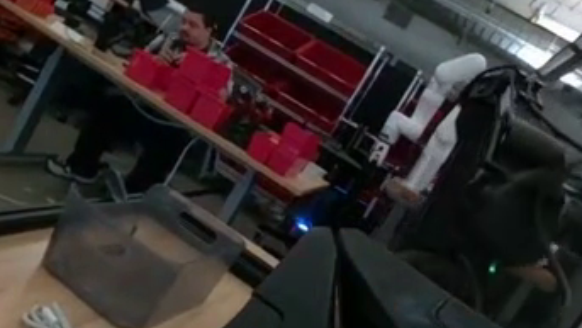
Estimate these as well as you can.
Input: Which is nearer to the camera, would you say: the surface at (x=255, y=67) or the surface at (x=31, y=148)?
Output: The closer one is the surface at (x=31, y=148).
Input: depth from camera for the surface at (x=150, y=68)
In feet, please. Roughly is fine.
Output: The camera is 8 feet from the surface at (x=150, y=68).
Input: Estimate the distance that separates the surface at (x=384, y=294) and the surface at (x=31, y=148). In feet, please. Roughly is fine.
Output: Roughly 12 feet.
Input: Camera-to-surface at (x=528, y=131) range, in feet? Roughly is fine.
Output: Approximately 2 feet.
